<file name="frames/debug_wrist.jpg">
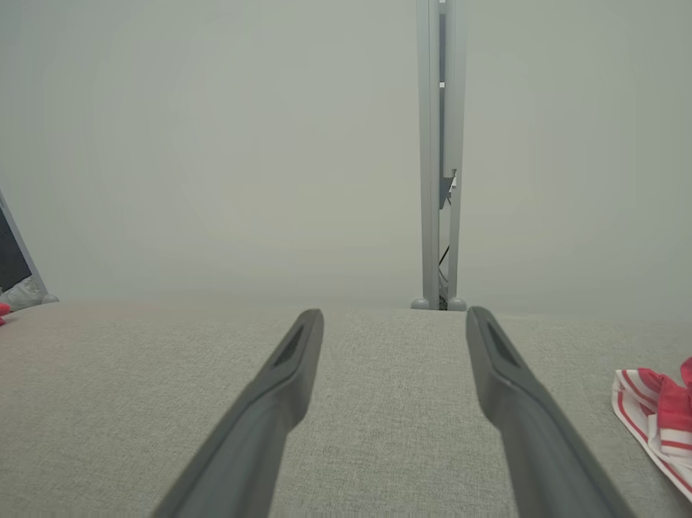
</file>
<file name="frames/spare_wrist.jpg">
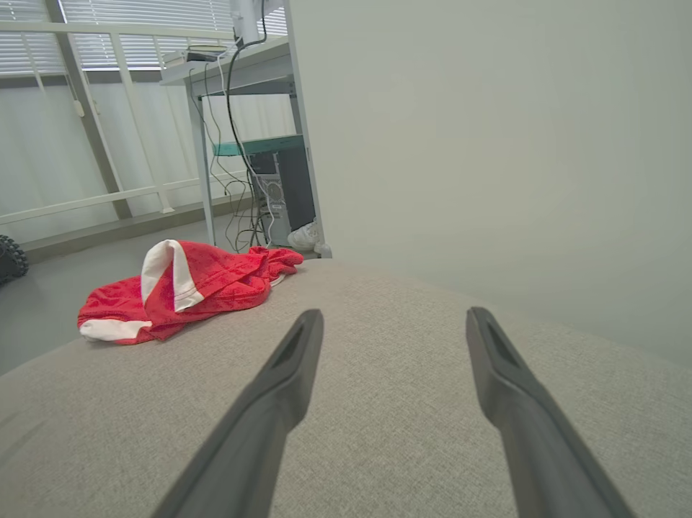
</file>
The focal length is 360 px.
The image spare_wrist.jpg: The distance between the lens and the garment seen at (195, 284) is 39.9 centimetres.
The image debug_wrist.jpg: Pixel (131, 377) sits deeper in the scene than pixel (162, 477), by 11.3 centimetres.
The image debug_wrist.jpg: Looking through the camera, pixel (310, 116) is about 65.5 centimetres away.
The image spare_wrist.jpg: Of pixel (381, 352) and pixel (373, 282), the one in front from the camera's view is pixel (381, 352).
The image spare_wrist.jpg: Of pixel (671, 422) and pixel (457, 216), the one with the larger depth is pixel (457, 216).
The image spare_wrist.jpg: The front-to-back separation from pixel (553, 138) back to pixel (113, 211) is 179.3 centimetres.
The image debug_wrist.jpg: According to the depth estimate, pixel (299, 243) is 74.2 centimetres from the camera.
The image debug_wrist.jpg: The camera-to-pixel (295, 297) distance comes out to 78.5 centimetres.
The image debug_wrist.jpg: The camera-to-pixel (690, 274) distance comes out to 54.4 centimetres.
